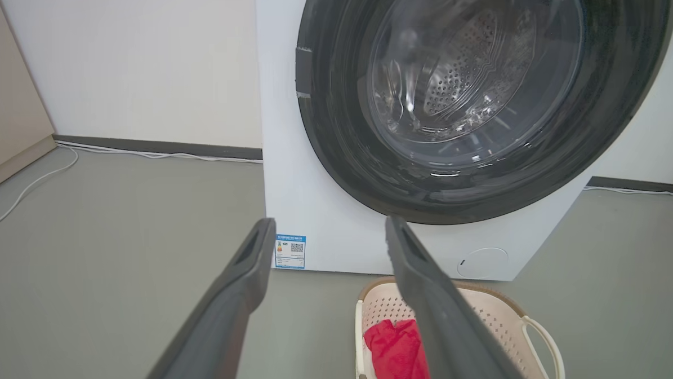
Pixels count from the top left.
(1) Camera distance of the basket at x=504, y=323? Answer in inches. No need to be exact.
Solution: 19 inches
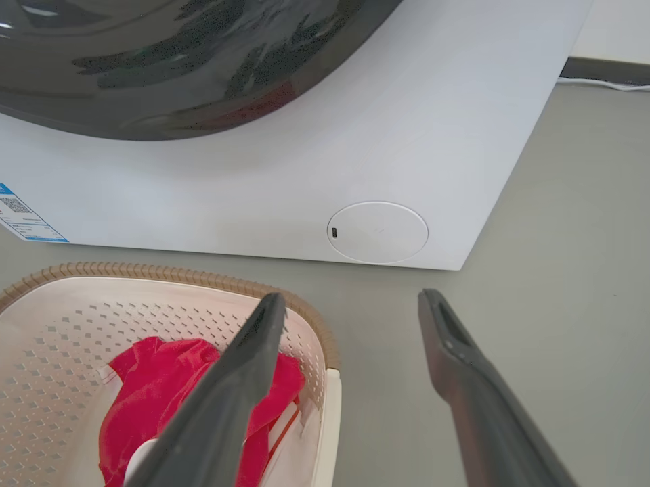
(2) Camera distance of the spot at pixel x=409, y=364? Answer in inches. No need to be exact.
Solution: 14 inches
